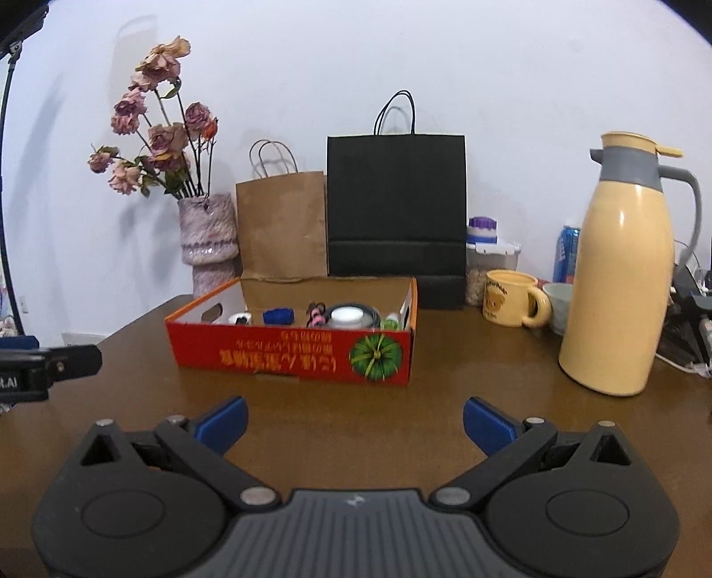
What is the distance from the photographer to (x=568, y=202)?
2.007 feet

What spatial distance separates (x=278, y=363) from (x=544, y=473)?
36.1 cm

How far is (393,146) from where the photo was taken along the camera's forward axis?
535 mm

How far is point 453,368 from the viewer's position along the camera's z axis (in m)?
0.412

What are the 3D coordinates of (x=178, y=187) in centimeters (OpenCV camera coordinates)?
(-38.8, -28.9, 59.7)

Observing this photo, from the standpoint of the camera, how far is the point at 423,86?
56.8 centimetres

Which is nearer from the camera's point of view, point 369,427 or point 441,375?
point 369,427

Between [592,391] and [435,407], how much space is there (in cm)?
21.2

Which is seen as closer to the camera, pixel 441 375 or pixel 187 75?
pixel 441 375

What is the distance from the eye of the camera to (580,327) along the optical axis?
34.3 cm

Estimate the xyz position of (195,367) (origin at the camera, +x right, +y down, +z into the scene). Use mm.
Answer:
(-228, 66, 422)

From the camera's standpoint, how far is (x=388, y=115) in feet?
1.984

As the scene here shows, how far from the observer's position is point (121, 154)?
69.1 centimetres

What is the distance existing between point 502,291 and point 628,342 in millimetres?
251

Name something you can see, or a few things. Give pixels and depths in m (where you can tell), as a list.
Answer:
- green-topped bottle (392, 323)
- red cardboard box (289, 356): 0.384 m
- yellow mug (512, 305): 0.514 m
- tall jug (619, 289): 0.282 m
- white disc (347, 316): 0.436 m
- blue ribbed cap (278, 316): 0.547 m

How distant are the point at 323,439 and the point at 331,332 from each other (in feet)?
0.388

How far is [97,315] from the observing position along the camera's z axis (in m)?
0.904

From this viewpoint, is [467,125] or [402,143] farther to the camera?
[467,125]
